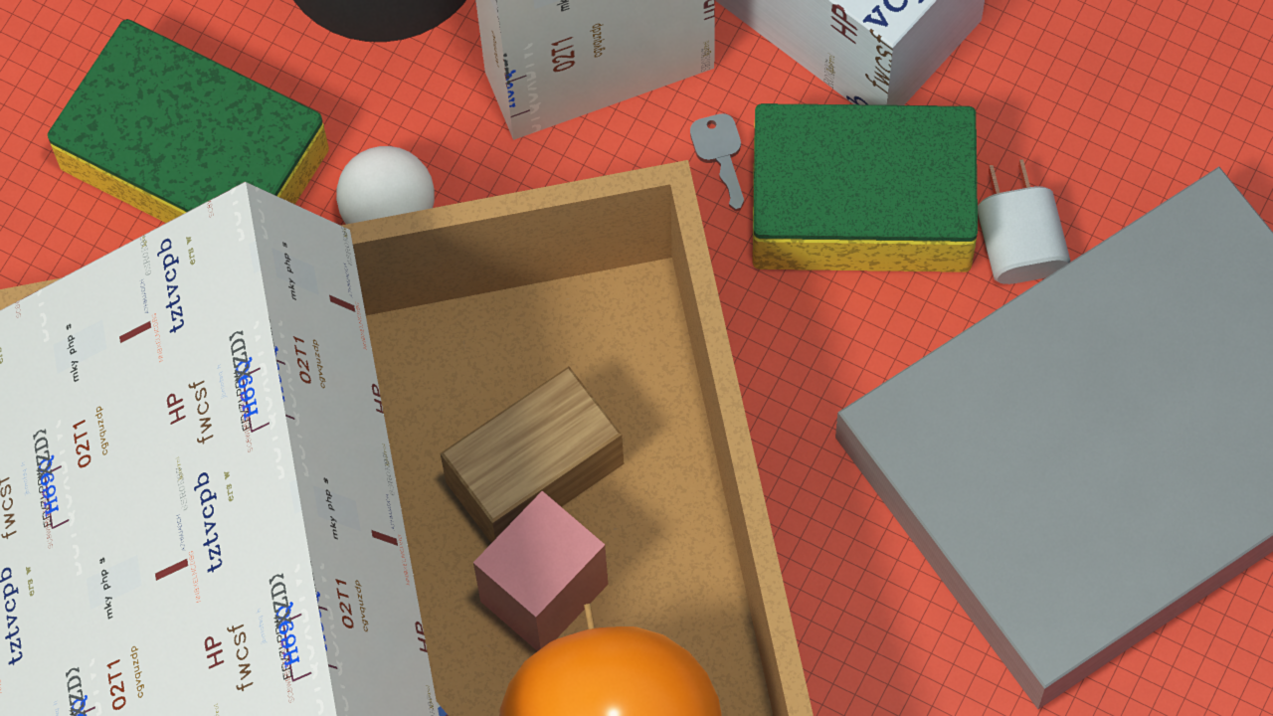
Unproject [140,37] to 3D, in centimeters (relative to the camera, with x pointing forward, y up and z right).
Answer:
(145.3, 13.2, -20.4)

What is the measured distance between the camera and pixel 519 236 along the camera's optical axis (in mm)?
1394

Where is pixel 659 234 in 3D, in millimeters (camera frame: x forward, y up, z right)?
(1420, 50, 9)

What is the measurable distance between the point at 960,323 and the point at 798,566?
0.12 metres

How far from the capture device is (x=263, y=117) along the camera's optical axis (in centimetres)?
143.8

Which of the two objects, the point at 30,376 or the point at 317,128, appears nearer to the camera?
the point at 30,376

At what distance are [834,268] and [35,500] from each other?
1.146 feet

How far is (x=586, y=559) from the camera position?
4.413ft

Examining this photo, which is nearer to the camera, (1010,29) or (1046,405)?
(1046,405)

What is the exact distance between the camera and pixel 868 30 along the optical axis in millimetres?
1402

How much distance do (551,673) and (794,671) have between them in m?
0.09

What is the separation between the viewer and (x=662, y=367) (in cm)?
142.6

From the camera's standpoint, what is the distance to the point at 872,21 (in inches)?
55.20

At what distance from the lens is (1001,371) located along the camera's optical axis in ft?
4.57

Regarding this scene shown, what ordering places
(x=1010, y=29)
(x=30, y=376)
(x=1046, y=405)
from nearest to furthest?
(x=30, y=376), (x=1046, y=405), (x=1010, y=29)

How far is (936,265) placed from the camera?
1.43 m

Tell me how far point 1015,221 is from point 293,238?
0.32 m
